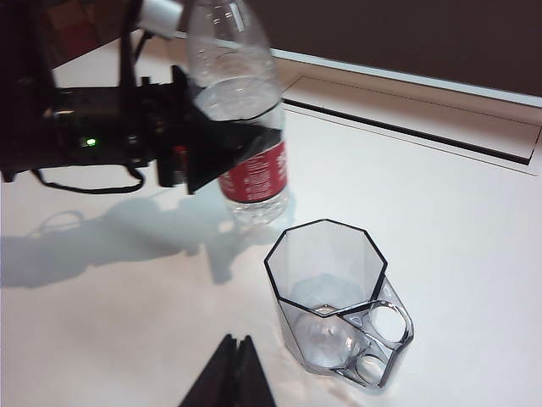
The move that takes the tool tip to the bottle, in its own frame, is 2.5 cm to the left, 2.0 cm up and 21.0 cm forward.
